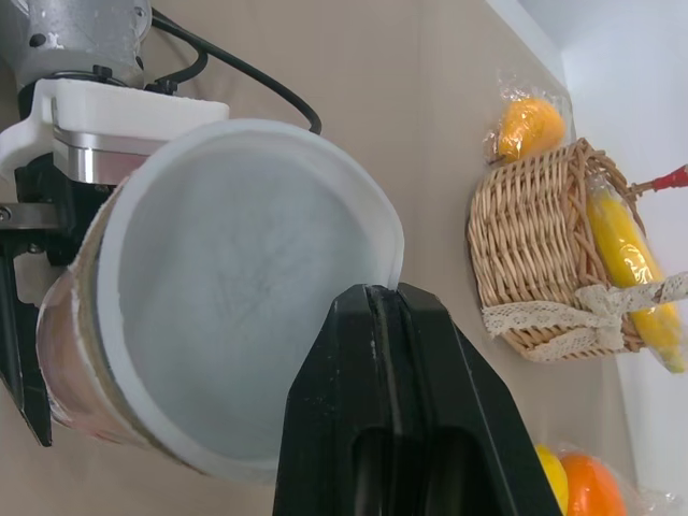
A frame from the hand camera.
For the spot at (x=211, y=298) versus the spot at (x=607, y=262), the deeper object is the spot at (x=607, y=262).
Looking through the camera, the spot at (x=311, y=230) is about 10cm away.
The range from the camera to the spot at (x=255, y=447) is 9cm.
